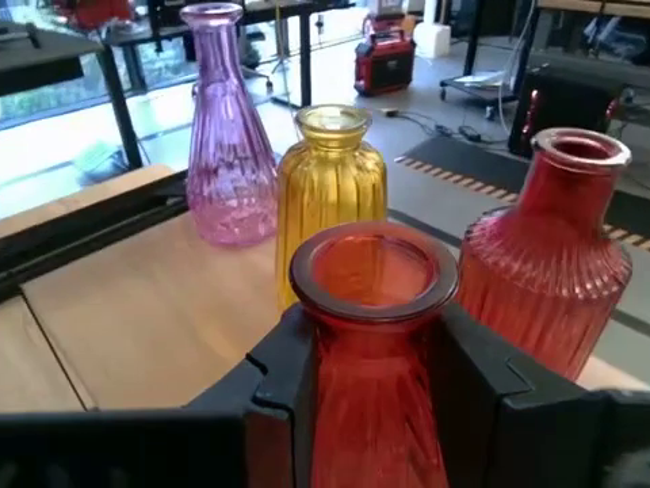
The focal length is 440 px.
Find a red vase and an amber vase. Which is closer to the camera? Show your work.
Red vase: pixel (545, 270), depth: about 14.5 cm
Amber vase: pixel (332, 170), depth: about 20.5 cm
Comparison: 14.5 < 20.5
Closer to the camera: red vase
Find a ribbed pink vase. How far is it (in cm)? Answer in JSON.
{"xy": [232, 163], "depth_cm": 28.3}
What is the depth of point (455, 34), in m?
4.52
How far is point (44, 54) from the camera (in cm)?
78.1
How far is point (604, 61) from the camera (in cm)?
258.5
